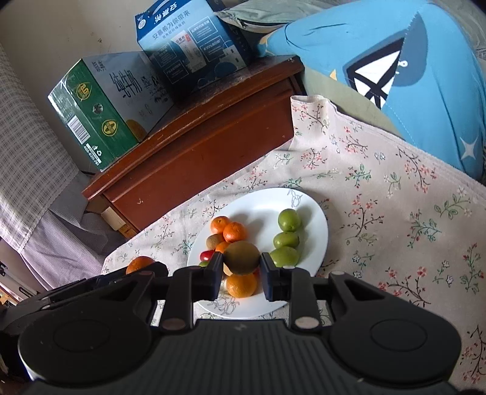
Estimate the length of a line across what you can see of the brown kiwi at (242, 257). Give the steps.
Actual size ≈ 2.2 cm
Endpoints: (237, 241), (247, 274)
Size in the image = √((247 - 237)² + (274 - 241)²) = 34 px
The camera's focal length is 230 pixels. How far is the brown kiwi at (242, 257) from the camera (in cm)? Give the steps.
Distance from the camera = focal length × actual size / size in the image = 230 × 2.2 / 34 = 14.9 cm
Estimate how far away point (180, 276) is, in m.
0.09
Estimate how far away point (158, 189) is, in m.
0.44
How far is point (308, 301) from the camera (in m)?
0.07
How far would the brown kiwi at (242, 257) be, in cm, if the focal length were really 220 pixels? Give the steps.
Distance from the camera = focal length × actual size / size in the image = 220 × 2.2 / 34 = 14.2 cm
